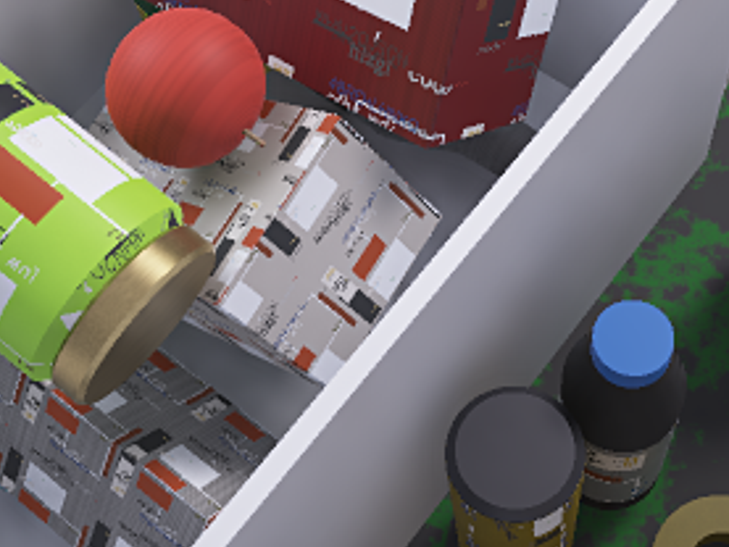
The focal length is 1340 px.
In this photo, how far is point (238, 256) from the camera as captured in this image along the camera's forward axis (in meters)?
0.51

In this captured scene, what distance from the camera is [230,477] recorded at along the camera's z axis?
569mm

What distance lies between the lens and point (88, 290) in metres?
0.45

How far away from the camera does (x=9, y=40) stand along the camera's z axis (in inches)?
26.09

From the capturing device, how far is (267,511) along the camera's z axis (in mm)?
426
